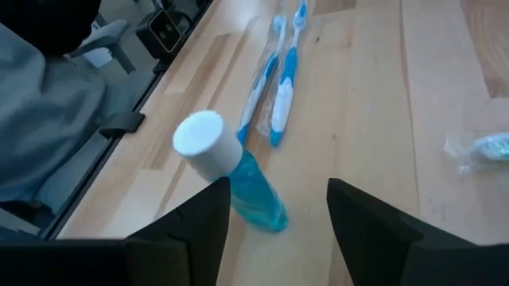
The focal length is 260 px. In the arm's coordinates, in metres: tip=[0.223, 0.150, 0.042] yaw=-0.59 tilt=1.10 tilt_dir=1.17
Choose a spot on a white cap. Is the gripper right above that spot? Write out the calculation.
White cap: at (208, 146)
Going straight down, the gripper lands at: (307, 235)
Offset right in the picture ≈ -0.017 m
Offset up in the picture ≈ 0.003 m
Picture right, in the arm's axes = (cos(yaw), sin(yaw)) = (cos(-0.59), sin(-0.59)) = (0.831, -0.556)
Picture up, in the arm's axes = (-sin(yaw), cos(yaw)) = (0.556, 0.831)
Move = offset right · picture right + offset up · picture up = -0.017 · (0.831, -0.556) + 0.003 · (0.556, 0.831) = (-0.012, 0.012) m
Target = tip + move = (0.223, 0.150) + (-0.012, 0.012) = (0.211, 0.162) m
Distance to move = √((-0.012)² + 0.012²) = 0.017 m
Lined up (within 0.02 m)? 0.017 < 0.02, so yes
